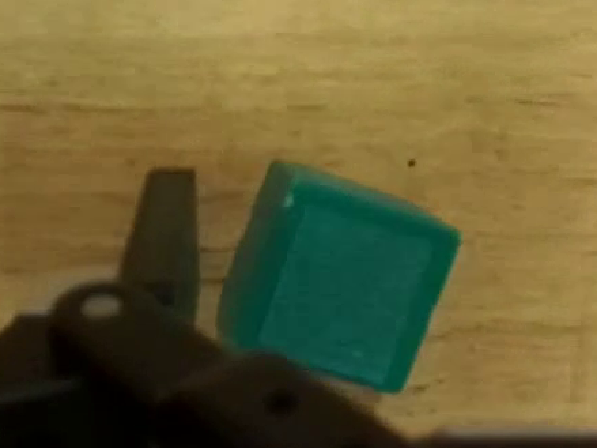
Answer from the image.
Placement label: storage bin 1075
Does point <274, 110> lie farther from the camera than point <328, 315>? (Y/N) Y
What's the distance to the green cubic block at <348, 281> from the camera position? It's about 16.7 centimeters away.
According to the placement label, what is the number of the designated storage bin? The designated storage bin is number 1075.
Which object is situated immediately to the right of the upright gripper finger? A green cubic block is situated immediately to the right of the gripper finger.
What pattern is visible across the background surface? The surface displays a wood grain pattern with horizontal streaks.
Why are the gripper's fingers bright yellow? The gripper's fingers are not bright yellow; they are dark in colour.
